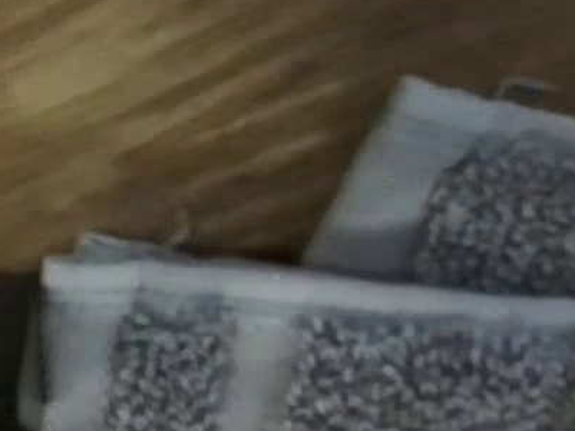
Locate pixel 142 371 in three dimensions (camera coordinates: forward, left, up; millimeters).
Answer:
(168, 23, -25)

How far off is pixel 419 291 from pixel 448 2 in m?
0.043

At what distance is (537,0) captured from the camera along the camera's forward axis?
0.517ft

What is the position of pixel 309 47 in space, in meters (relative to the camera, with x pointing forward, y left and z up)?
(0.161, -0.003, 0.026)

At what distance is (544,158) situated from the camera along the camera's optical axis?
0.525 feet

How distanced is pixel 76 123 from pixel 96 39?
1.4 cm

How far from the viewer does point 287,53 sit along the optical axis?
161 millimetres

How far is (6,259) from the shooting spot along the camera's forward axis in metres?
0.175

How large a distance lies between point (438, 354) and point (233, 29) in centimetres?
5.8

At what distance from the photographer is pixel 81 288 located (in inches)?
6.54

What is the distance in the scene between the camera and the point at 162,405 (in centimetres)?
16.9

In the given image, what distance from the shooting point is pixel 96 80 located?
0.537ft

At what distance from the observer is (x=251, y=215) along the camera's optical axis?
17.0 cm

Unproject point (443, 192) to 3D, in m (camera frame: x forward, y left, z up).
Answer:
(0.162, -0.023, 0.004)

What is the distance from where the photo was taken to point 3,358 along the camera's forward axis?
12.6 centimetres
